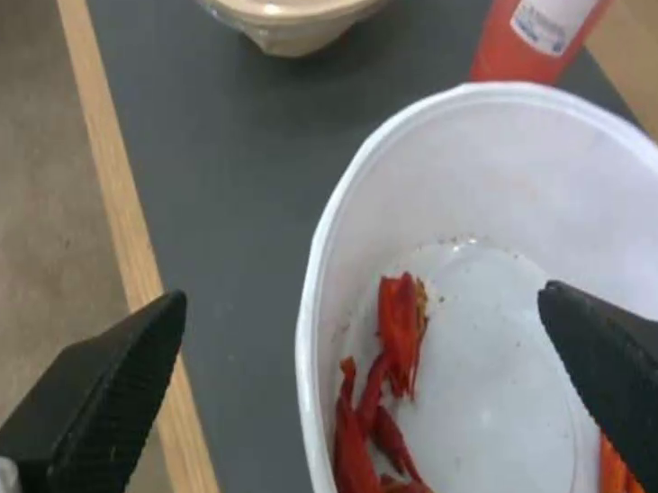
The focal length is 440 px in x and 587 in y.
[request] Give me the range from the camera to pixel (637, 293). Answer in cm.
[reply] about 25.4 cm
[request] distance pixel (637, 293) and the white bowl at (524, 189)
Answer in cm.
[reply] about 7.9 cm
[request] Estimate the distance from the camera to pixel (613, 289). Answer in cm.
[reply] about 26.4 cm
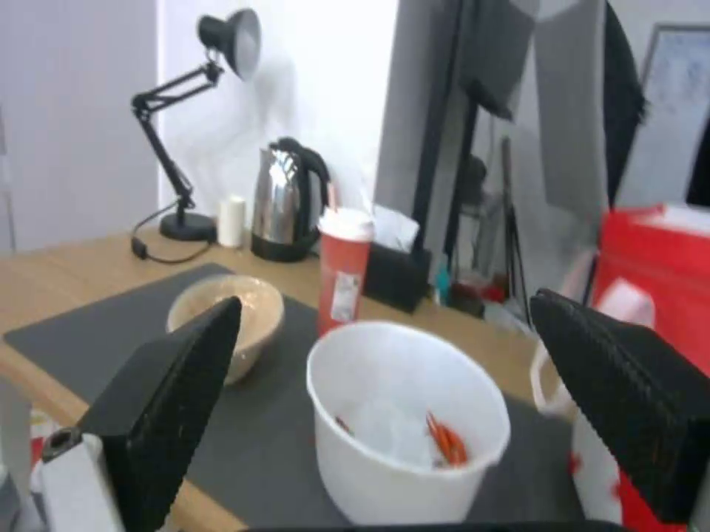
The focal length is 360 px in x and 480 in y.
[request] Give me the range from the camera to the wide white bowl at (407, 421). Answer in cm.
[reply] about 51.4 cm
[request] distance pixel (364, 159) and the wide white bowl at (407, 421)
Answer in cm.
[reply] about 58.0 cm
[request] Estimate the distance from the camera to the red lidded cup at (343, 274). Answer in cm.
[reply] about 54.5 cm
